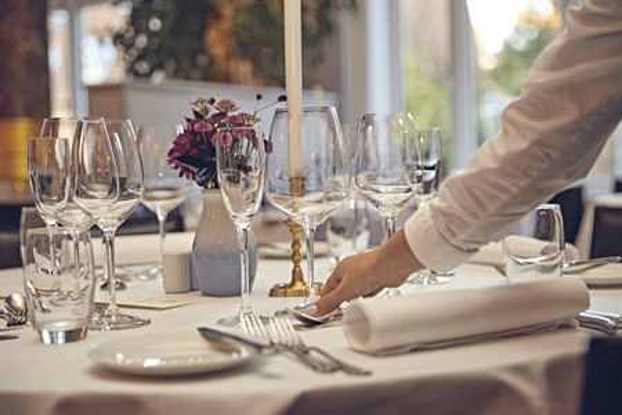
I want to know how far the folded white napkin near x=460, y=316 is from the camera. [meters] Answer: 1.40
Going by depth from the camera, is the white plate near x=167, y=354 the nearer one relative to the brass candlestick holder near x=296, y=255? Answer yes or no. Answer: yes
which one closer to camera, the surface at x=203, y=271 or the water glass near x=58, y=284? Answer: water glass near x=58, y=284
